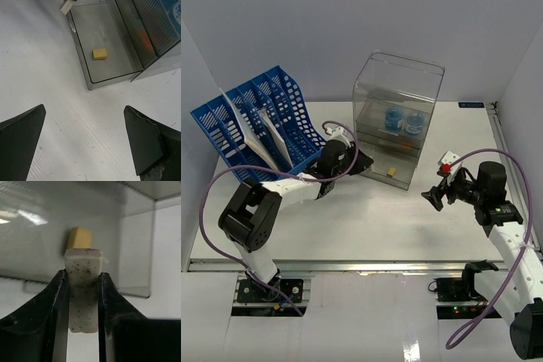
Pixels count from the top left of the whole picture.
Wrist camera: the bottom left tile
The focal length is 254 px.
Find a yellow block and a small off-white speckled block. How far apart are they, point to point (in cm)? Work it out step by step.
Yellow block: pixel (80, 236), depth ≈ 27.6 cm
Small off-white speckled block: pixel (84, 263), depth ≈ 12.5 cm
Difference in the image plane ≈ 2.4 cm
Depth difference = 27.6 - 12.5 = 15.1 cm
Total distance = √(difference in the image plane² + depth difference²) = √(2.4² + 15.1²) = 15.3 cm
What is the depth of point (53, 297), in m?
0.101
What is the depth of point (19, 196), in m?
0.250
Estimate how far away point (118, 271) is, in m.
0.340
